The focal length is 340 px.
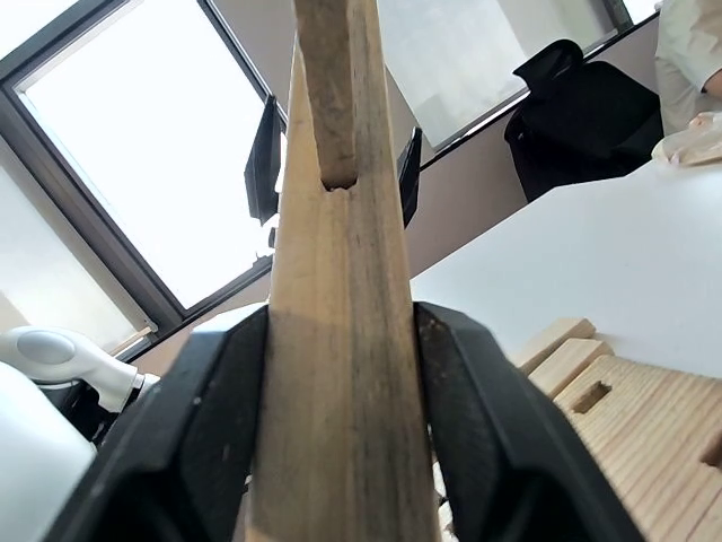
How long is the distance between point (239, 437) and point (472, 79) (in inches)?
69.88

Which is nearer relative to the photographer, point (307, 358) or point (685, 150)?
point (307, 358)

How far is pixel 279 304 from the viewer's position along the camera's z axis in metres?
0.098

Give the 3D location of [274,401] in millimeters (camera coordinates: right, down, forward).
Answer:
(-20, 28, 86)

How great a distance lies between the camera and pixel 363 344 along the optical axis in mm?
90

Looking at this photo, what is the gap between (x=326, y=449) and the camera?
0.263ft

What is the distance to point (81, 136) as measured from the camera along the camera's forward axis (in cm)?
140.4

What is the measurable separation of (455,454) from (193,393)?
0.052 metres

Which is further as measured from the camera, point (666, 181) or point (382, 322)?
point (666, 181)

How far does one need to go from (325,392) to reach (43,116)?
1951 mm

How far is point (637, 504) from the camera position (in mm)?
192

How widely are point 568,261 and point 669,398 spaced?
0.327m

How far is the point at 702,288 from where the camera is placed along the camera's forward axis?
0.326 m

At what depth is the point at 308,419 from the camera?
0.083 metres

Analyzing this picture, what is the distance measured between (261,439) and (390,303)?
48 mm

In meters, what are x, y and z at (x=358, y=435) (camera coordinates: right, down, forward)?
(0.001, 0.034, 0.081)

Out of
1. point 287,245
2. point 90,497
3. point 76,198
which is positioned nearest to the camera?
point 90,497

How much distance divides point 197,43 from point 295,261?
171.4 cm

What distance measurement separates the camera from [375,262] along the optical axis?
0.101 metres

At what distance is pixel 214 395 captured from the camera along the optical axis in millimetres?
65

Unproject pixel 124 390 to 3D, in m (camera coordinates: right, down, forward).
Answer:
(-0.213, 0.093, 0.321)

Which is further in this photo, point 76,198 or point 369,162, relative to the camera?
point 76,198

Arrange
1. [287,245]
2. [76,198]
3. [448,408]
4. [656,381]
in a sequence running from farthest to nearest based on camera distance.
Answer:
[76,198], [656,381], [287,245], [448,408]
